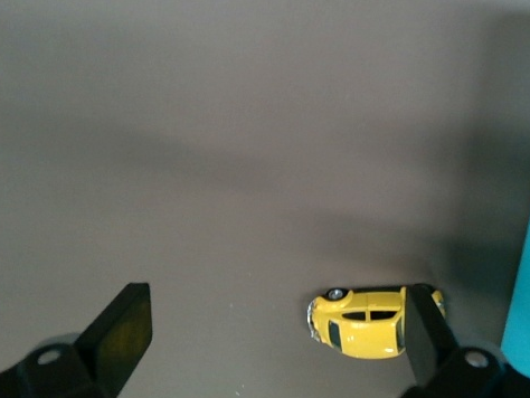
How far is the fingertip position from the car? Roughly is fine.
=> I estimate 19 centimeters.
